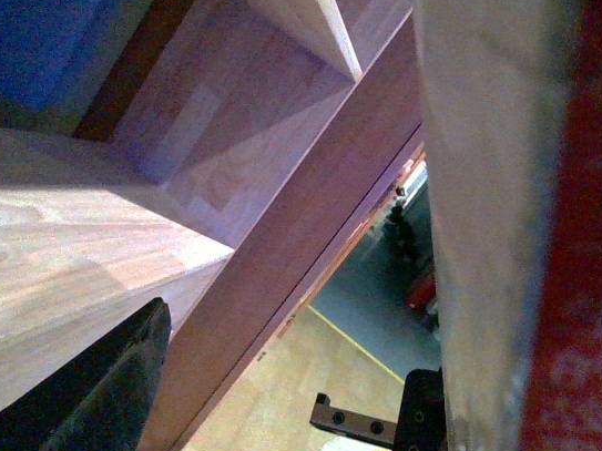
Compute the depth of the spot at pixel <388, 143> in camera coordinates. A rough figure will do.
70 cm
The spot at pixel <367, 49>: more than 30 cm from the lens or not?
Yes
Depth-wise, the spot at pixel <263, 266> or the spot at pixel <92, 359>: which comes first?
The spot at pixel <92, 359>
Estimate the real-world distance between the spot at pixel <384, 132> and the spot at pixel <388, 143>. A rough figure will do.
2 cm
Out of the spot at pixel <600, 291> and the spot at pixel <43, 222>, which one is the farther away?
The spot at pixel <43, 222>
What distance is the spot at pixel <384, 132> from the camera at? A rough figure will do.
70 cm
